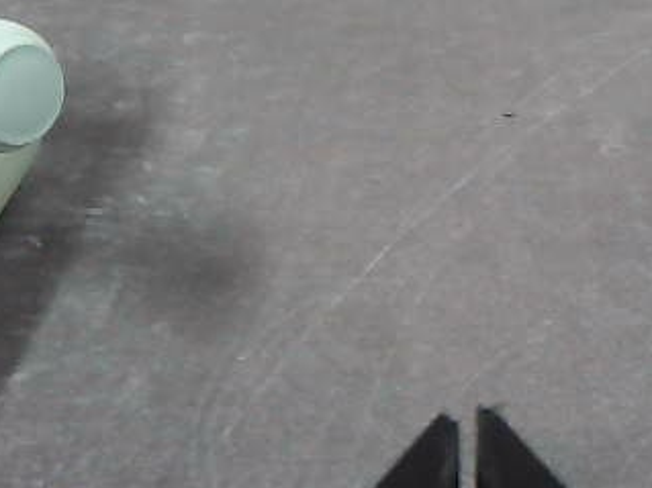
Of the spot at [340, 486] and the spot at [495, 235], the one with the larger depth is the spot at [495, 235].
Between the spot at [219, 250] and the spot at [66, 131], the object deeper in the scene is the spot at [66, 131].
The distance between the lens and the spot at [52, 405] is 29.9cm.
